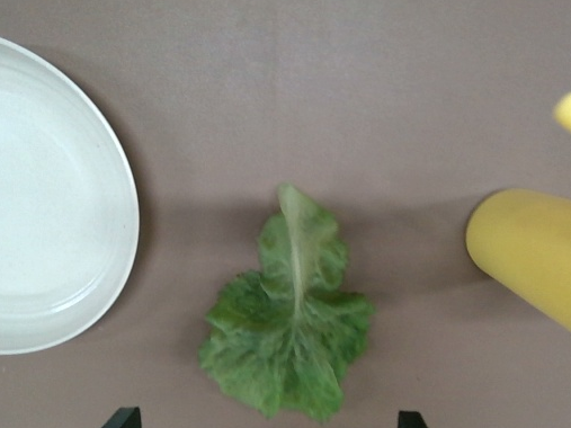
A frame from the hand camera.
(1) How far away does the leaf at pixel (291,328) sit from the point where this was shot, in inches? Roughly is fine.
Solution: 12 in
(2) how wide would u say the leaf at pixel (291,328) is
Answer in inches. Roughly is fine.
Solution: 4 in
